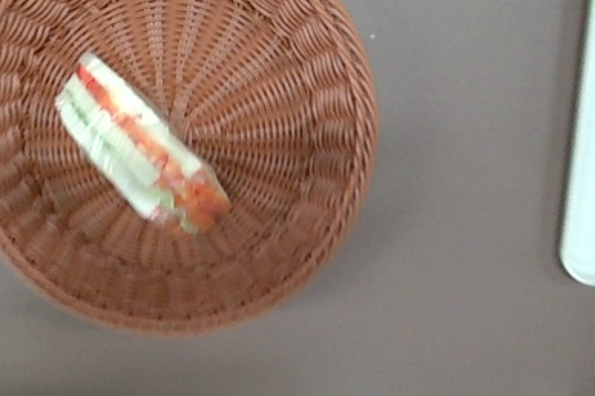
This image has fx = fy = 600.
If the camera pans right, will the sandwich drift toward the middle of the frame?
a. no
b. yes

a

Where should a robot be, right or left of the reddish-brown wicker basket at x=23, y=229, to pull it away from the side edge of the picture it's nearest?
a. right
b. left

a

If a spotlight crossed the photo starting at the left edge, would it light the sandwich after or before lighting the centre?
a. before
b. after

a

